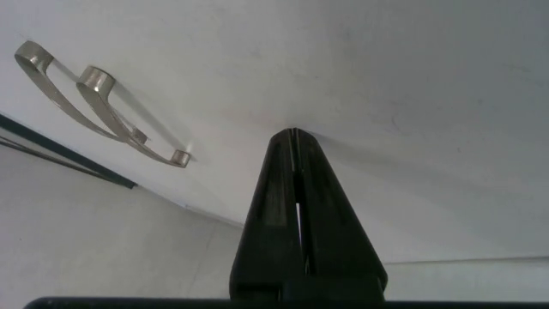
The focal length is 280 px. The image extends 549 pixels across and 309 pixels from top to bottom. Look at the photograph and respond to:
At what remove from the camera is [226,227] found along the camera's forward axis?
80.3cm

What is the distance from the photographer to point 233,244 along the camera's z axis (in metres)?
0.786

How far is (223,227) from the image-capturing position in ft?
2.635
